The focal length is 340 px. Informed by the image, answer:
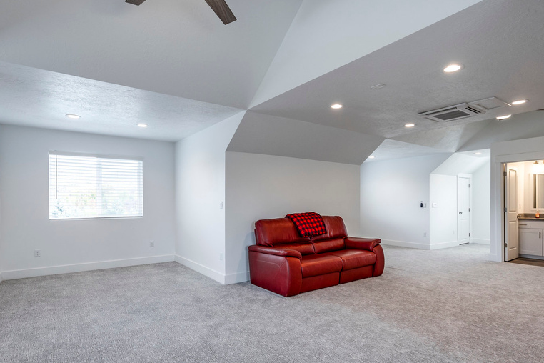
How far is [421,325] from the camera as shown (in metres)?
3.24

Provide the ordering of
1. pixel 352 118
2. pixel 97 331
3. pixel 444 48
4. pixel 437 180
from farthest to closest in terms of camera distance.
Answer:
pixel 437 180 > pixel 352 118 > pixel 97 331 > pixel 444 48

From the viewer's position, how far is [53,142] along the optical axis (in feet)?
19.7

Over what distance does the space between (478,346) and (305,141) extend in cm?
367

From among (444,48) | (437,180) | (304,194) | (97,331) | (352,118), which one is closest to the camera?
(444,48)

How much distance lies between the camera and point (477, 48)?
2.45 meters

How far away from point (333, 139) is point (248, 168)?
1.55 meters

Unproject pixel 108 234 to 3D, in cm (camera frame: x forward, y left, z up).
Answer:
(637, 288, -94)

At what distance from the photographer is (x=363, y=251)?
521cm

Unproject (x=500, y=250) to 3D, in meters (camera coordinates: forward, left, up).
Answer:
(6.36, -4.58, -1.38)

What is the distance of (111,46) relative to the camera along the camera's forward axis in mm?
3233

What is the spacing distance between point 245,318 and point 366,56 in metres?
2.83

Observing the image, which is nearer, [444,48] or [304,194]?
[444,48]

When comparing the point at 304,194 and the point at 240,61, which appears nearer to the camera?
the point at 240,61

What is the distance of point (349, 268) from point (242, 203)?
188 centimetres

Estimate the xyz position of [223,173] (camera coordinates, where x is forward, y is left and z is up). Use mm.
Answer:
(5165, 697, 124)

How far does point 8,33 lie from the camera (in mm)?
2971

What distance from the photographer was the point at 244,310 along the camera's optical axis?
388 centimetres

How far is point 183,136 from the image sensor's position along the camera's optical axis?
6.41 meters

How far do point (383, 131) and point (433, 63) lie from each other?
2.91 metres

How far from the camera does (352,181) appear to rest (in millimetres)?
6847

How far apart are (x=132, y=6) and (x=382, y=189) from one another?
7603 millimetres

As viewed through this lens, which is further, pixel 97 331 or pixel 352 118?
pixel 352 118
